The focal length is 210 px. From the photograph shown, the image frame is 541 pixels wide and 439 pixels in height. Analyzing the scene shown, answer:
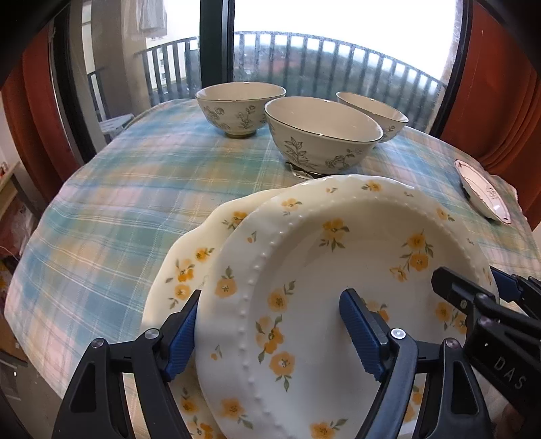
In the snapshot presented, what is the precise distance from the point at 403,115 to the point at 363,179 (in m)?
0.254

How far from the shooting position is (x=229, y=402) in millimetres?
65

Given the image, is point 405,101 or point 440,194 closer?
point 440,194

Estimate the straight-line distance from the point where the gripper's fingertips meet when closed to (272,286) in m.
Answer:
0.025

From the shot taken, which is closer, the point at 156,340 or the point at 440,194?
the point at 156,340

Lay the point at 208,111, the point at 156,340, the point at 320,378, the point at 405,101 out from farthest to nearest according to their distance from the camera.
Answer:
the point at 405,101 > the point at 208,111 > the point at 320,378 > the point at 156,340

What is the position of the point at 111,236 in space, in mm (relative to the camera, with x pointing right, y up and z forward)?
(-156, -2, 159)

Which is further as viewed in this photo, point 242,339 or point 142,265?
point 142,265

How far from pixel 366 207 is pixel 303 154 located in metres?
0.079

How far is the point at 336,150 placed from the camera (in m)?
0.157

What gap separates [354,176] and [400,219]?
1.78 inches

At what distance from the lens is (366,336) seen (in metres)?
0.077

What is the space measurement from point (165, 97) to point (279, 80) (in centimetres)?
125.7

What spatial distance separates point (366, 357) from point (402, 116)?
35.9 centimetres

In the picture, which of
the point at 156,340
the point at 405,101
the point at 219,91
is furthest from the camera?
the point at 405,101

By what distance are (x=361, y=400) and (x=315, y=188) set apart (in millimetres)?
137

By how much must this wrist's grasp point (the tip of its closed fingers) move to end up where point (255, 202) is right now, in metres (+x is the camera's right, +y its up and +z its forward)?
(-0.011, 0.057, 0.012)

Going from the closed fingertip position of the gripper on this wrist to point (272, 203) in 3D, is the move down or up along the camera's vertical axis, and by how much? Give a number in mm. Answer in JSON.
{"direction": "up", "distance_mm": 54}

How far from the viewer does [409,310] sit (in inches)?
4.34

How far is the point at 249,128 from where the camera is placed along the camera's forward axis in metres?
0.248

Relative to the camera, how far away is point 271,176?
0.719 feet

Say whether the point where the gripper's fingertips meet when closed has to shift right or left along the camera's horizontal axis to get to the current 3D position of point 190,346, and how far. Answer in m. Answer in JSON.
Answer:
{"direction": "left", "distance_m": 0.037}

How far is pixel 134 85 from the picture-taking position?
1.359 m

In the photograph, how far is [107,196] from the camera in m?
0.191

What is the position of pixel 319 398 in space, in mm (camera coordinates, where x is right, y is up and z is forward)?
(26, -89, 85)

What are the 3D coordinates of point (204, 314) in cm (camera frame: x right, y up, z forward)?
(-3.1, -3.7, 8.7)

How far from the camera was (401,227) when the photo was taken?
4.96 inches
